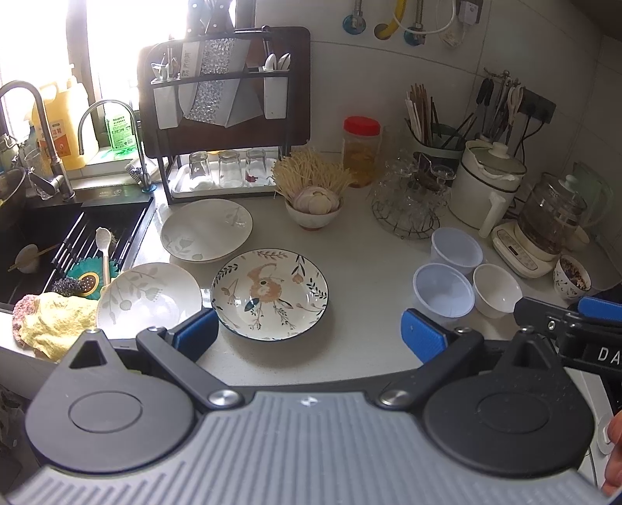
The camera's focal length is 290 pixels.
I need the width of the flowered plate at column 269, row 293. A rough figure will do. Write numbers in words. nineteen centimetres
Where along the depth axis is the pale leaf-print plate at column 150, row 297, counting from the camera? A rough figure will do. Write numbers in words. forty-four centimetres
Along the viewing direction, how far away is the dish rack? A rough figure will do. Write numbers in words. forty-six centimetres
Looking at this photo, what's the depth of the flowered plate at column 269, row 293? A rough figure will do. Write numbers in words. forty-seven centimetres
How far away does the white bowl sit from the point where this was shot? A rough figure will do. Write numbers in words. fifty-one centimetres
